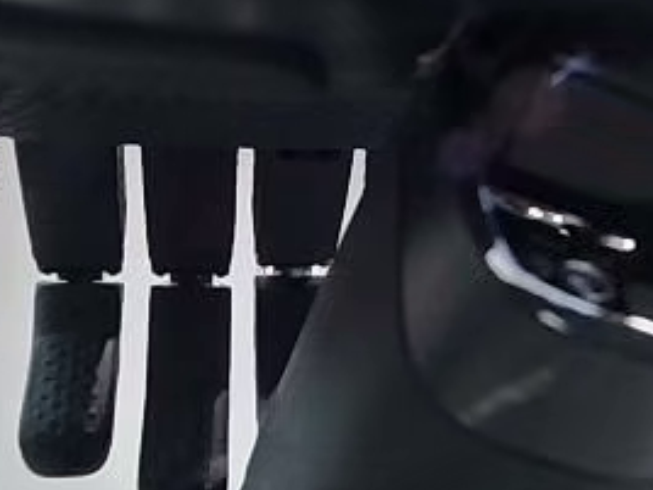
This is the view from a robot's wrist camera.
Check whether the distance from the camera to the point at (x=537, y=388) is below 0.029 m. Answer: no
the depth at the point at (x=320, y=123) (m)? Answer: 0.089 m
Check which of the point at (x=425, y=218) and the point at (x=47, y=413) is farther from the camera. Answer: the point at (x=47, y=413)
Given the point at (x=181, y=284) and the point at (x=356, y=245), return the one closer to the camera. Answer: the point at (x=356, y=245)
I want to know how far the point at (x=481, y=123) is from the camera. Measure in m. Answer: 0.063 m
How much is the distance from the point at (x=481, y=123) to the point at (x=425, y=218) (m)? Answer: 0.009 m
